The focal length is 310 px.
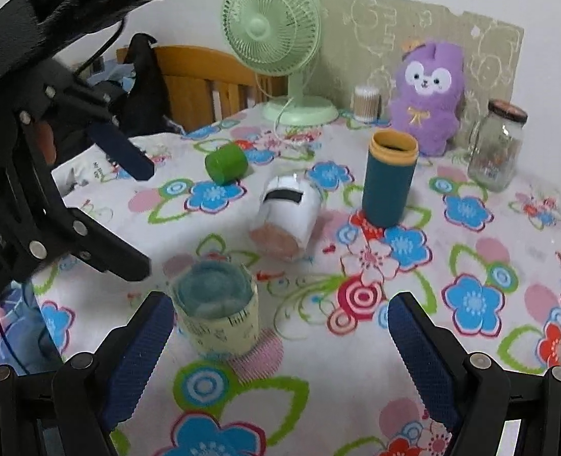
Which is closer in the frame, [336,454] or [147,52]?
[336,454]

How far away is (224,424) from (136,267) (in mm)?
153

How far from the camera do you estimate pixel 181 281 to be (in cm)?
23.8

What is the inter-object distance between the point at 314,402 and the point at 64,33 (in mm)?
274

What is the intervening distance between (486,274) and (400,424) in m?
0.21

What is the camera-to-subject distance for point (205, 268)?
24.5cm

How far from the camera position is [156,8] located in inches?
35.90

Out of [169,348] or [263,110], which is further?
[263,110]

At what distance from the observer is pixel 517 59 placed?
39.7 centimetres

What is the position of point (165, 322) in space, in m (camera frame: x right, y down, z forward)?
(-0.042, 0.035, 0.107)

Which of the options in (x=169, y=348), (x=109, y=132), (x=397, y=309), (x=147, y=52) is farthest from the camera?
(x=147, y=52)

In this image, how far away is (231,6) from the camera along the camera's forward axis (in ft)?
1.64

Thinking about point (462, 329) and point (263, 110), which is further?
point (263, 110)

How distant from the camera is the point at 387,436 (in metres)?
0.20

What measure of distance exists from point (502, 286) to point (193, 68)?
1.03 meters

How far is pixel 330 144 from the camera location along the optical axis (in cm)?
56.6

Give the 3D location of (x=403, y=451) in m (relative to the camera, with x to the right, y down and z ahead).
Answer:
(0.094, 0.173, 0.183)

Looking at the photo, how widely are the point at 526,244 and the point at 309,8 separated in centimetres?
51.4

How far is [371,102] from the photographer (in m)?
0.62

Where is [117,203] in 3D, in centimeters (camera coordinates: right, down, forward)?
(-25.1, -3.5, 43.8)

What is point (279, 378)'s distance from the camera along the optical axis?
0.796ft

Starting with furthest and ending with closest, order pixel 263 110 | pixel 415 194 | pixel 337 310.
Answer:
pixel 263 110 → pixel 415 194 → pixel 337 310

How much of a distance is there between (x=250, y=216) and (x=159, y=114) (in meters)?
0.90
